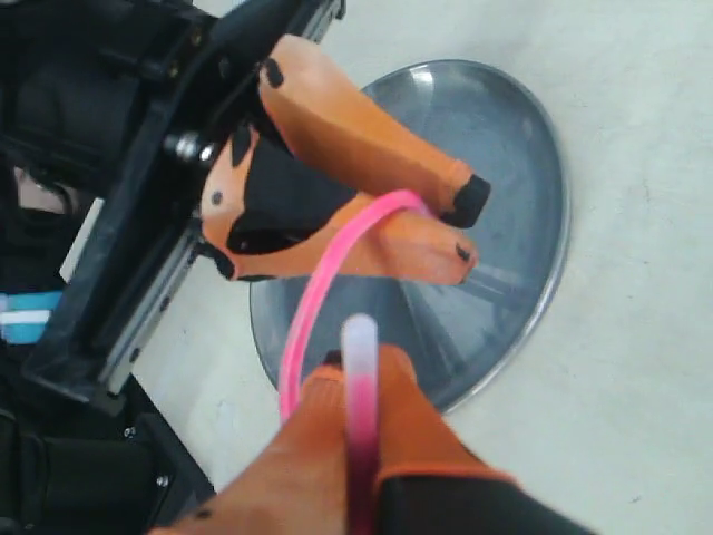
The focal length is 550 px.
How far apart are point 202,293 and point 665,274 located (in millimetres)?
381

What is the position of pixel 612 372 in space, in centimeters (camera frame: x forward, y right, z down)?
(25.1, 11.6, 5.9)

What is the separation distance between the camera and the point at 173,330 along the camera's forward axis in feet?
1.70

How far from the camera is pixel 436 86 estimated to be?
36.4 cm

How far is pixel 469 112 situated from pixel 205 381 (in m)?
0.30

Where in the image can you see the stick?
(318, 290)

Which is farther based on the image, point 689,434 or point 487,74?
point 487,74

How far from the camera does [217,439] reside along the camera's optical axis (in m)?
0.43

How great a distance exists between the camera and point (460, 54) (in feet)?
1.21

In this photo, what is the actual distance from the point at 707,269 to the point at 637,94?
3.84 inches

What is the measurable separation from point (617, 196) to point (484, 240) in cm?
7.2

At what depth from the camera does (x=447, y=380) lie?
0.30 metres

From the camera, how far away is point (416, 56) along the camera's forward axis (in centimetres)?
39.8

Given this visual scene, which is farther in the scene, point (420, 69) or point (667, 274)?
point (420, 69)

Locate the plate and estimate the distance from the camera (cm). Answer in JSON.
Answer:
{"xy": [501, 146], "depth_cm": 32.1}

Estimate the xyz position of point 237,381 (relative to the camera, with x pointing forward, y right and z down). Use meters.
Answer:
(0.433, -0.092, 0.109)

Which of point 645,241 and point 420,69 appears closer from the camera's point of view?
point 645,241

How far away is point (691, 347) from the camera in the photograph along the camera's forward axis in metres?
0.23

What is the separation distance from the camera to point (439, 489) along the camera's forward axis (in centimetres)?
6.6
